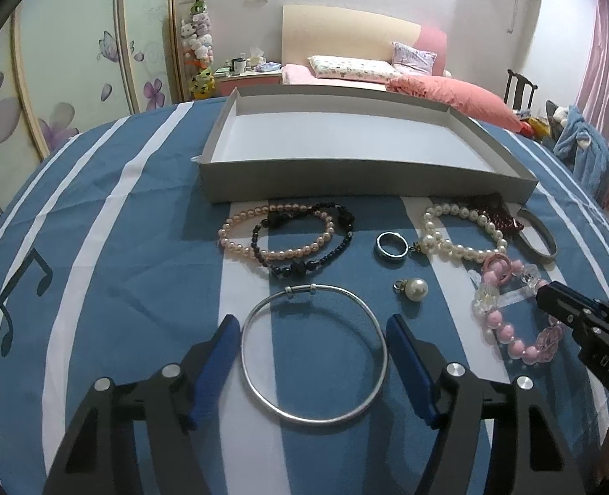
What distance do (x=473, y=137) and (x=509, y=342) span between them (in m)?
0.29

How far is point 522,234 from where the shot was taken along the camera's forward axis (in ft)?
0.58

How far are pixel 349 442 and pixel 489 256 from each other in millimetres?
149

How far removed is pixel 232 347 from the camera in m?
0.10

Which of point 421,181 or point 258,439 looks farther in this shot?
point 421,181

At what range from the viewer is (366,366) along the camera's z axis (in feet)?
0.36

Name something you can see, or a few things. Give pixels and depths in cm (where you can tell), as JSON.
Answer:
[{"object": "loose single pearl pendant", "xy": [412, 290], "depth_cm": 12.8}, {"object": "worktop", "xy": [105, 242], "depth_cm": 15.2}, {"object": "thin round silver bangle", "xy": [314, 353]}, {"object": "shallow grey cardboard tray", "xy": [357, 181], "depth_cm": 17.3}]

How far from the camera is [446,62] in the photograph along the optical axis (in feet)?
5.61

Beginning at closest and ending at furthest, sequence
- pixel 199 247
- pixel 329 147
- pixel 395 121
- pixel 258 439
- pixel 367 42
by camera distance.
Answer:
pixel 258 439, pixel 199 247, pixel 329 147, pixel 395 121, pixel 367 42

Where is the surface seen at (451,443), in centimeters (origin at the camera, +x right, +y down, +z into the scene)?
(3.5, 4.7, 4.1)

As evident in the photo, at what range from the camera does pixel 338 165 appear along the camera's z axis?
6.33 inches

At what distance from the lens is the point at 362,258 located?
0.496ft

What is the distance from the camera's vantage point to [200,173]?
15.6 cm

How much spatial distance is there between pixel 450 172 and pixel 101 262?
0.870ft

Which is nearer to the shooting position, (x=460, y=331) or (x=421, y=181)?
(x=460, y=331)

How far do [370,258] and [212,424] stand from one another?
12.4 centimetres

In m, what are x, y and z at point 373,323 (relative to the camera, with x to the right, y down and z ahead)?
(0.035, 0.038, 0.123)

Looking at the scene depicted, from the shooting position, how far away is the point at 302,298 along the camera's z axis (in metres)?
0.13
